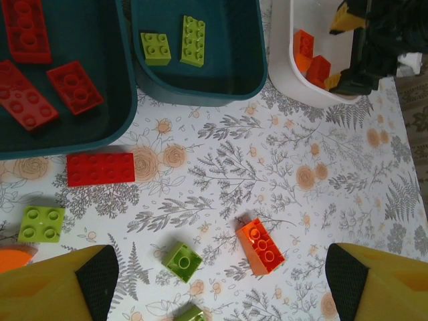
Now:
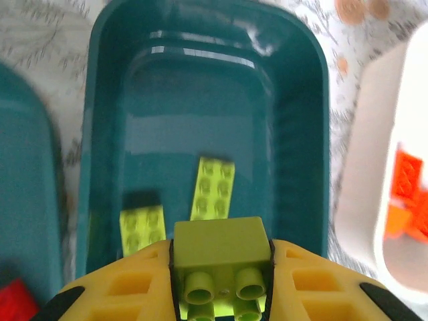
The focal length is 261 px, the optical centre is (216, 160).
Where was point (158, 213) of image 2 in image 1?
[164, 37]
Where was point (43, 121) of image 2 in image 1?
out of view
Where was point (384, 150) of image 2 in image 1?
[288, 12]
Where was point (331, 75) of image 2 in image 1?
out of view
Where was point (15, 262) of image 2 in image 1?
[72, 59]
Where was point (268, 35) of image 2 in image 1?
out of view
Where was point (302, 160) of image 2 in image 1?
[244, 16]
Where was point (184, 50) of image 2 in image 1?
out of view
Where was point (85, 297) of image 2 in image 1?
on the gripper
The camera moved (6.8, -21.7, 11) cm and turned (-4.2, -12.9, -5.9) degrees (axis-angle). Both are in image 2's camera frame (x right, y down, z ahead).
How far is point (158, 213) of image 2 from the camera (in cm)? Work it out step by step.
Match in image 1: (164, 37)
Lens distortion: small
With the camera's turn undone = (164, 37) rotated by (4.2, 12.9, 5.9) degrees = (237, 13)
Parallax in y = 13 - 213 = -200 px
Pixels from centre = 13 - 160 = -147 px
Depth = (focal length * move down - pixels from centre * move ahead) / parallax = (261 * (-21.7) - (-147) * 11) / (-200) = (-5663.7 - (-1617)) / (-200) = -4046.7 / (-200) = 20.2 cm
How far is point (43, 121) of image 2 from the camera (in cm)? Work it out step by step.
Match in image 1: out of view, so can't triangulate
Estimated depth ≈ 19.1 cm
